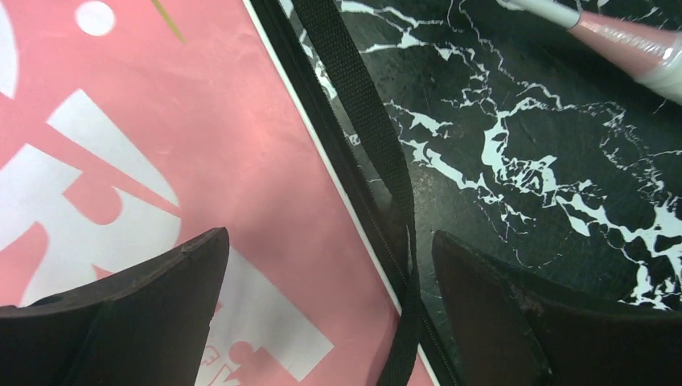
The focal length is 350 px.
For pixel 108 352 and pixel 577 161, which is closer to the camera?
pixel 108 352

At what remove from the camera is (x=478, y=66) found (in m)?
0.180

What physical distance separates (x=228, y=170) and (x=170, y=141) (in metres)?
0.029

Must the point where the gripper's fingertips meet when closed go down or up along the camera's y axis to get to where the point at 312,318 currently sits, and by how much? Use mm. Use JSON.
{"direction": "down", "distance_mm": 43}

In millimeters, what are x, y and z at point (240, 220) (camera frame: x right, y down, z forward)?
(-45, 11, 166)

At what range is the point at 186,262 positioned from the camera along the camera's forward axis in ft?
0.353

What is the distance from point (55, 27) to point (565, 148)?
0.258 metres

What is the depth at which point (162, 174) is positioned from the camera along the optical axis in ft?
0.531

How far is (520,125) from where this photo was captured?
0.185m

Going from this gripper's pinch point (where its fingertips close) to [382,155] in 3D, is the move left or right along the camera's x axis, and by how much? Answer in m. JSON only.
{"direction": "right", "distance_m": 0.027}

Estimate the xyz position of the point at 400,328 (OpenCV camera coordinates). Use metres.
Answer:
(0.033, 0.066, 0.175)

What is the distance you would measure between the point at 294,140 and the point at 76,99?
100 mm

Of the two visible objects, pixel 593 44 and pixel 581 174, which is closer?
pixel 593 44

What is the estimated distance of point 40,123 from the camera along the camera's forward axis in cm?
15.7

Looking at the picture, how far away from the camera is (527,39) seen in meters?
0.180

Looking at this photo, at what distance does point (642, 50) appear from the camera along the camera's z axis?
158 mm

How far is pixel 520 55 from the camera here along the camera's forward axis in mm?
181

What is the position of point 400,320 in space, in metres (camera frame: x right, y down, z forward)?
(0.033, 0.062, 0.176)

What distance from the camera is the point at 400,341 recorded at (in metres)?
0.175

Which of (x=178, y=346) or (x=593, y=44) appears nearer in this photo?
(x=178, y=346)

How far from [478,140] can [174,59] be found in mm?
156

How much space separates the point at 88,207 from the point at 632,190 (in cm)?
28.4

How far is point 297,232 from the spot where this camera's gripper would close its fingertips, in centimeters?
2.5

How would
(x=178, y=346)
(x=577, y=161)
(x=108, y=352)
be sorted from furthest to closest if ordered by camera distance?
(x=577, y=161) > (x=178, y=346) > (x=108, y=352)

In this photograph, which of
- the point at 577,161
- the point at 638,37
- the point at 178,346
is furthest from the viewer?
the point at 577,161

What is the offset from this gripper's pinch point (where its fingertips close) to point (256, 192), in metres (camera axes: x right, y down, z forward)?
(-0.035, -0.019, 0.016)

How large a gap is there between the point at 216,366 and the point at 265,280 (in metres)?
0.050
